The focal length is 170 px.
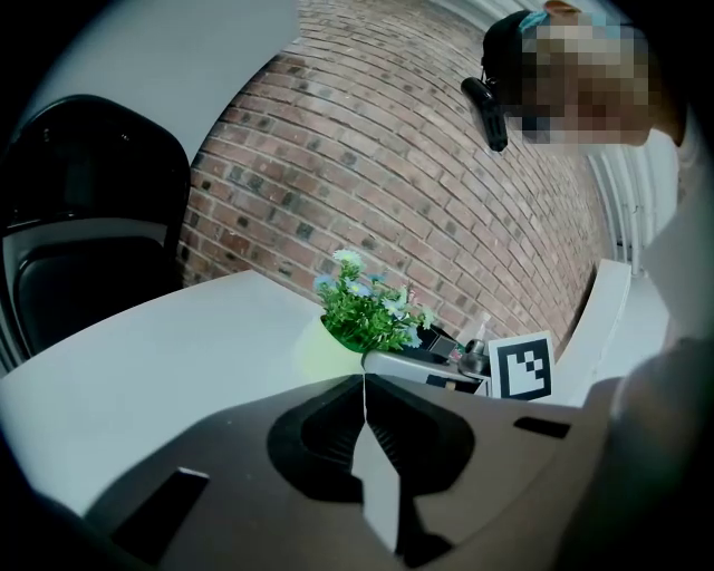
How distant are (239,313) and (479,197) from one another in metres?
0.730

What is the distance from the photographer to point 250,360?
194 mm

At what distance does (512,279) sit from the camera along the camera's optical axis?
542 mm

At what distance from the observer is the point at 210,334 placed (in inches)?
7.31

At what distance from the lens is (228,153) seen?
1.165 ft

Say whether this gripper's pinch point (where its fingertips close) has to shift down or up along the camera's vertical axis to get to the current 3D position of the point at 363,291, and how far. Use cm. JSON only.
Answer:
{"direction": "up", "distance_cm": 4.6}

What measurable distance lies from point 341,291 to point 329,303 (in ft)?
0.108

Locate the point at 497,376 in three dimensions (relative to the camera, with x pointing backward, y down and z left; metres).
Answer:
(-0.107, 0.076, -0.115)

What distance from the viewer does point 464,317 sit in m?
0.560

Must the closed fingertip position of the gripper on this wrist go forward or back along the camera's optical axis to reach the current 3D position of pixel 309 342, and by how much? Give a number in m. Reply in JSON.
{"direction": "forward", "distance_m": 0.121}

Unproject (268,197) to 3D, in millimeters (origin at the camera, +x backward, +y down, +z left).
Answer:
(-408, -246, 254)

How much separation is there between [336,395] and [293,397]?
0.068 feet

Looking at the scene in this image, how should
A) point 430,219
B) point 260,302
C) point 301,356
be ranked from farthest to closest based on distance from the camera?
point 430,219 → point 260,302 → point 301,356

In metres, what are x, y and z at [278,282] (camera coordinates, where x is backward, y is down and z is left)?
(-0.466, -0.008, 0.237)

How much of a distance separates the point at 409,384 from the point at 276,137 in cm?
62.1

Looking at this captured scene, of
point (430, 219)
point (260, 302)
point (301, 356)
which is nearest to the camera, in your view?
point (301, 356)

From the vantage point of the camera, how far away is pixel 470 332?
0.415 m

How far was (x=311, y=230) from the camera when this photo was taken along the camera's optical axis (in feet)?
1.453

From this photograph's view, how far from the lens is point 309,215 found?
0.433 meters

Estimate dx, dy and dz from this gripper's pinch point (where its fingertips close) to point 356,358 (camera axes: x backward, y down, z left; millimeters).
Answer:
(-89, 38, 11)

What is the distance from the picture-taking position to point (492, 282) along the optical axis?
1.759 ft

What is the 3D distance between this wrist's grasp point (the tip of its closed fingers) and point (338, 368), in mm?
116

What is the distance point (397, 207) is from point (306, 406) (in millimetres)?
493

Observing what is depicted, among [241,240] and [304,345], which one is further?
[241,240]

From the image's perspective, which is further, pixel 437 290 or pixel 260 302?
pixel 437 290

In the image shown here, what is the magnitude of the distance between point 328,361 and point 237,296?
23.9 cm

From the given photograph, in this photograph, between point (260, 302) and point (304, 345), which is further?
point (260, 302)
